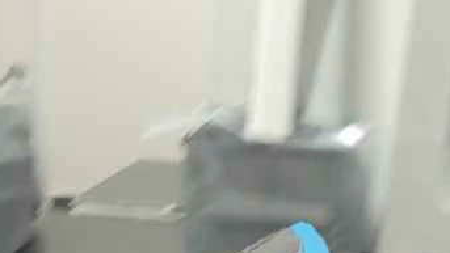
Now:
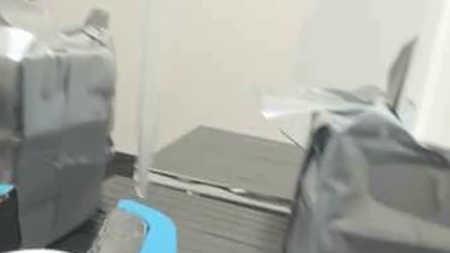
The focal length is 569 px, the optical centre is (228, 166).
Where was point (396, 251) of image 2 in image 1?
[251, 226]
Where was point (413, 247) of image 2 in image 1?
[264, 221]
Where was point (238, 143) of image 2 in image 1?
[171, 168]
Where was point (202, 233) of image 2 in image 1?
[126, 246]
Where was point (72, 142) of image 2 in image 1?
out of view
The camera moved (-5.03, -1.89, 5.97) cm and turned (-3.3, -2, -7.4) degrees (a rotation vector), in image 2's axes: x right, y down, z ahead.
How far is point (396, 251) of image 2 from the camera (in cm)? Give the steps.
Match in image 1: (251, 226)
Lens distortion: small
With the camera's turn undone = (251, 226) rotated by (3.3, 2, 7.4) degrees = (265, 197)
Shift in x = 265 - 396 = -131 px
Pixels from centre = 265 - 228 = 37 px
Depth = (focal length * move right - pixels from centre * move ahead) / shift = (569 * (-5.03) - 37 * 5.97) / (-131) = (-2862.07 - 220.89) / (-131) = -3082.96 / (-131) = 23.5 cm
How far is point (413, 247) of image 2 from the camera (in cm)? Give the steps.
Match in image 1: (264, 221)
Lens distortion: small
With the camera's turn undone = (264, 221) rotated by (3.3, 2, 7.4) degrees = (278, 194)
Shift in x = 278 - 413 = -135 px
Pixels from centre = 278 - 228 = 50 px
Depth = (focal length * move right - pixels from centre * move ahead) / shift = (569 * (-5.03) - 50 * 5.97) / (-135) = (-2862.07 - 298.5) / (-135) = -3160.57 / (-135) = 23.4 cm
